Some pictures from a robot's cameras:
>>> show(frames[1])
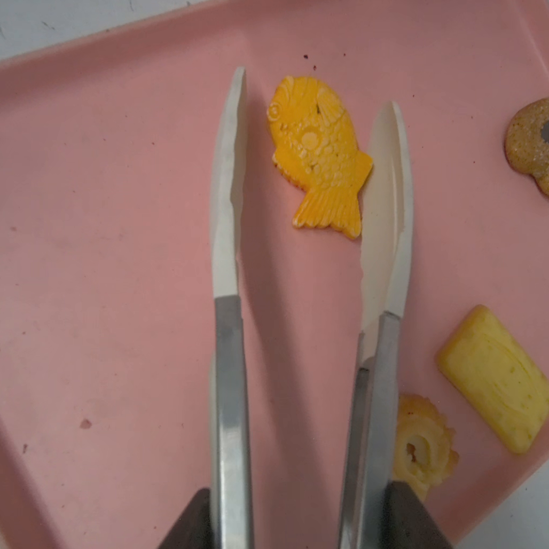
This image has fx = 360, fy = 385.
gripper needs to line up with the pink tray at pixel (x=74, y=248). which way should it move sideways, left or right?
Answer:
left
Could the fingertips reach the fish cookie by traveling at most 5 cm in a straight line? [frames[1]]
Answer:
no
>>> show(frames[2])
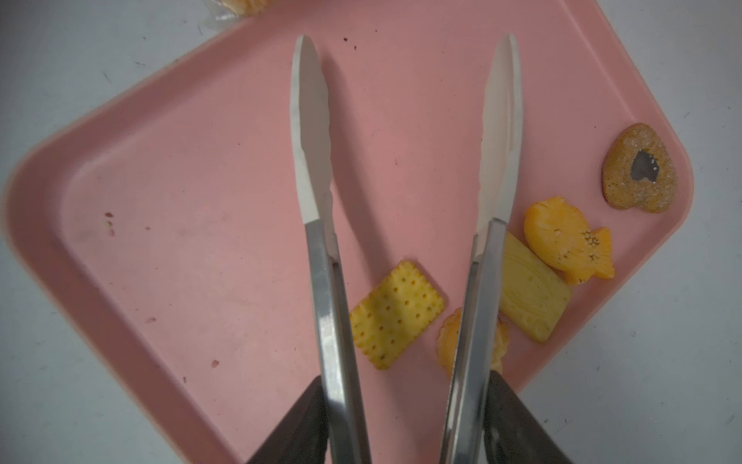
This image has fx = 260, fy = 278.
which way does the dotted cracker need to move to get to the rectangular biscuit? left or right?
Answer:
right
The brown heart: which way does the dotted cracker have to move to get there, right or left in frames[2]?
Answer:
right
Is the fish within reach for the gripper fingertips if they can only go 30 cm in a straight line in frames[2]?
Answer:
yes
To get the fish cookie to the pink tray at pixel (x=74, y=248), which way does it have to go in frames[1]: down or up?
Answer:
down
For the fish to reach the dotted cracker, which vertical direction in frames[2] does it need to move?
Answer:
down
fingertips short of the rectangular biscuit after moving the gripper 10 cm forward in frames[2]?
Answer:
no
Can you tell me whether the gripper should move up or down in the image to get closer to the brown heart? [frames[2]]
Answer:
up
